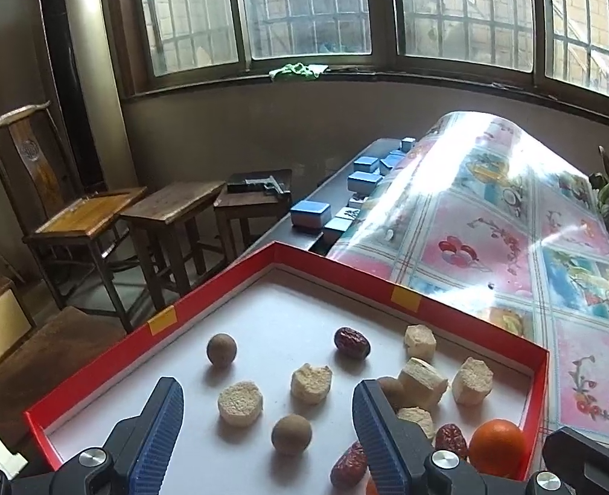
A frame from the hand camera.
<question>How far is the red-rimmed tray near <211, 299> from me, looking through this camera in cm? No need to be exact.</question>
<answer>About 30 cm.</answer>
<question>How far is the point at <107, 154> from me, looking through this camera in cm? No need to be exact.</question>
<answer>Somewhere near 159 cm.</answer>
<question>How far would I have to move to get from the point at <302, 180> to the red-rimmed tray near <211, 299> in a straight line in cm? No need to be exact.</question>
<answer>The distance is about 137 cm.</answer>
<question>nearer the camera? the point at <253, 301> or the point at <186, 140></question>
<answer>Pretty sure it's the point at <253, 301>.</answer>
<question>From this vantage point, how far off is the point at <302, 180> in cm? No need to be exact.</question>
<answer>About 162 cm from the camera.</answer>
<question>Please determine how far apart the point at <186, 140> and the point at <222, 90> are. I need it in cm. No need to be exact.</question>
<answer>Roughly 33 cm in a straight line.</answer>
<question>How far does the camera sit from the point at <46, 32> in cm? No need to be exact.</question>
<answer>Its depth is about 118 cm.</answer>
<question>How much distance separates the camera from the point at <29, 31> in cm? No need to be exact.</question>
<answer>Somewhere near 118 cm.</answer>
